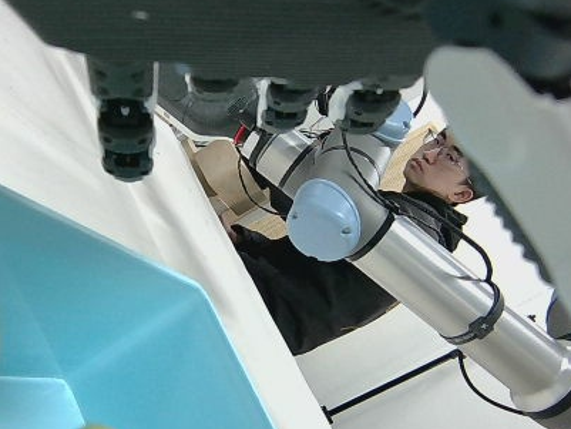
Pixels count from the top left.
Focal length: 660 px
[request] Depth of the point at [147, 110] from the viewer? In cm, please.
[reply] 18.0
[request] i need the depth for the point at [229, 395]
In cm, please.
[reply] 33.6
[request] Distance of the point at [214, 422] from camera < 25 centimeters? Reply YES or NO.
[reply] NO.
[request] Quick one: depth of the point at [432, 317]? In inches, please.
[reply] 25.8
